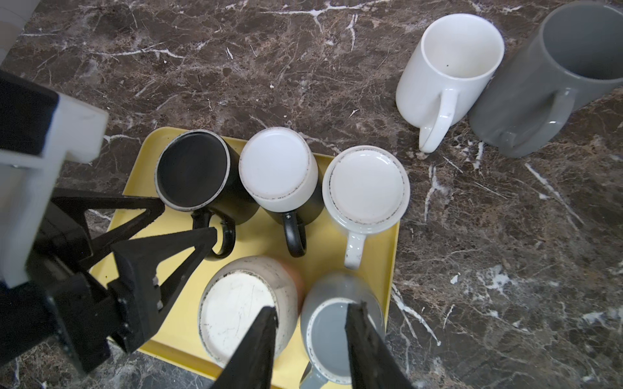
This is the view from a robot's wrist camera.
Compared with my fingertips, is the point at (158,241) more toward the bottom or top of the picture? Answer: The point at (158,241) is closer to the top edge than the fingertips.
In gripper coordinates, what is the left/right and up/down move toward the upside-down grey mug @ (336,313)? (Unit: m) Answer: Shift 0.021 meters right and 0.061 meters down.
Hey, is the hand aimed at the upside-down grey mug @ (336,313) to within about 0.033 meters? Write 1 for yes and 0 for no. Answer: 0
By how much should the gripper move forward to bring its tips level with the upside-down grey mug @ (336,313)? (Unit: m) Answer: About 0.045 meters, forward only.
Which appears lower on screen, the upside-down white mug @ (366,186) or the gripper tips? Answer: In the image, the gripper tips appear lower than the upside-down white mug @ (366,186).
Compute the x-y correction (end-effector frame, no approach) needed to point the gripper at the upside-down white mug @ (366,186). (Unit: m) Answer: Roughly 0.054 meters right and 0.000 meters up.
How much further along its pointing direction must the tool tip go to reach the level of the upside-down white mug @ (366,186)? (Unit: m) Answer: 0.121 meters forward.
